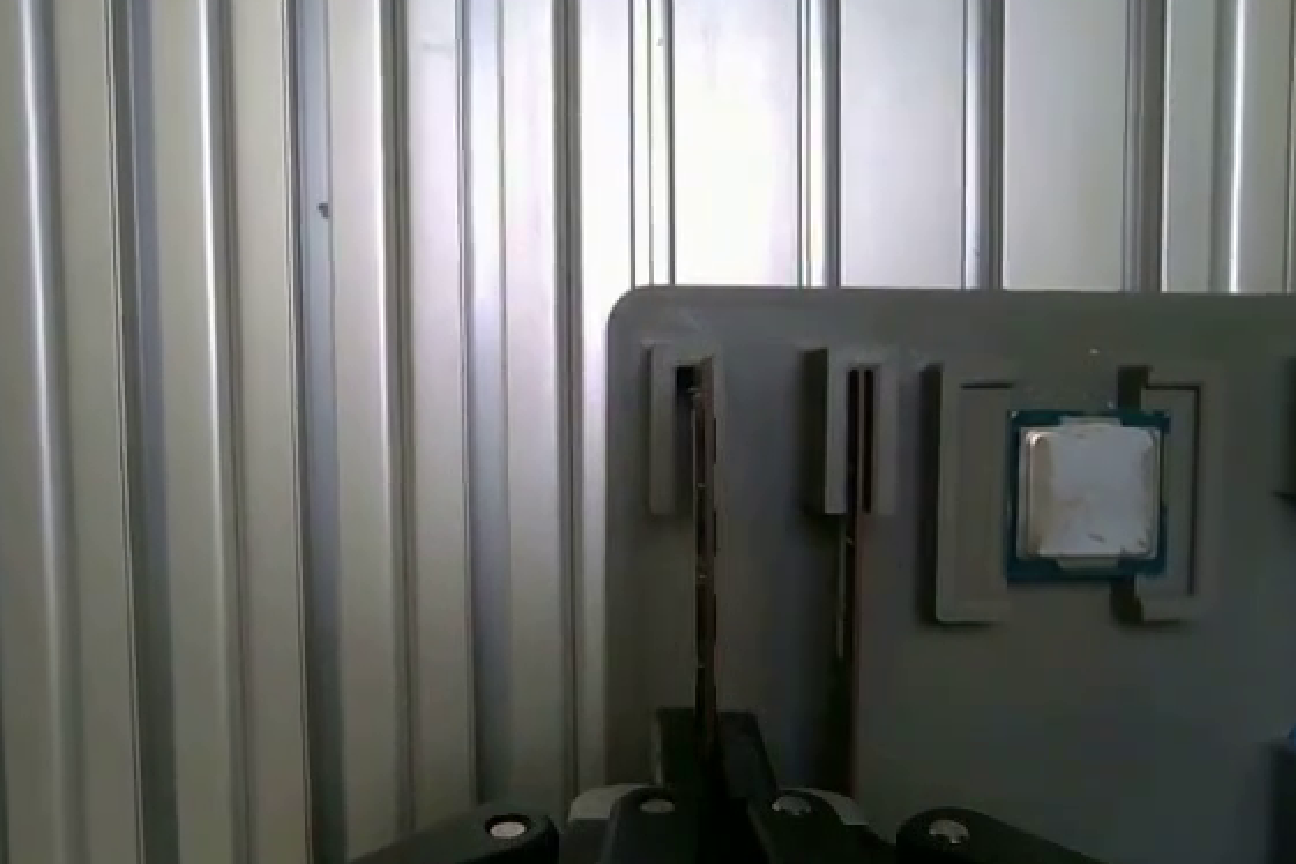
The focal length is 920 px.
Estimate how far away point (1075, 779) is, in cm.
21.4
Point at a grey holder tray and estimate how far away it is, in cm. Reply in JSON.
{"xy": [1103, 712], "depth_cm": 21.3}
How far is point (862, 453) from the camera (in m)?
0.188
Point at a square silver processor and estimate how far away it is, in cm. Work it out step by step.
Location: (1086, 470)
Edge pixels: (1089, 419), (1089, 562)
Size in the image = 562 − 419 = 143 px
True size ≈ 3.1 cm
Distance = focal length × true size ÷ size in the image = 920 × 3.1 ÷ 143 = 19.9 cm
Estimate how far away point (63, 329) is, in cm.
20.8
